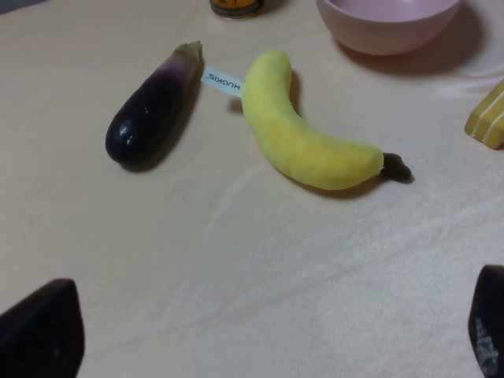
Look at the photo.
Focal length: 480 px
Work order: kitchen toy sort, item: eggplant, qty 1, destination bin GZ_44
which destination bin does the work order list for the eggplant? Bin GZ_44
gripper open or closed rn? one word Open
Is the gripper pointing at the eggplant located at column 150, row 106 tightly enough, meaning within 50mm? No
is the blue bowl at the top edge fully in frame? The bowl is pink, not blue, and it's cut off by the top edge.
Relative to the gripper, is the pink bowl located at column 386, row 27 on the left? No
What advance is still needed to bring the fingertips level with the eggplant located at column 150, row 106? 332mm
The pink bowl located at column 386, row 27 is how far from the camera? 426mm
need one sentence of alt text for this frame A soft toy banana and a dark purple eggplant lie on a pale surface between two black gripper fingers, with a pink bowl partly visible behind.
